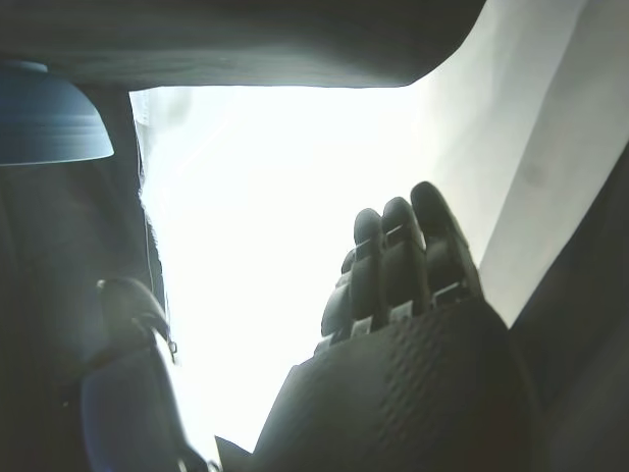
How much more distant from the viewpoint is pixel (83, 212) than pixel (481, 189)? 309 millimeters
How much more distant from the viewpoint is pixel (191, 91) than pixel (86, 133)? 166 millimeters
How much more distant from the viewpoint is pixel (206, 343) than pixel (590, 187)? 425 millimeters
So how far away from us is pixel (334, 141) in this picture? 337 millimeters
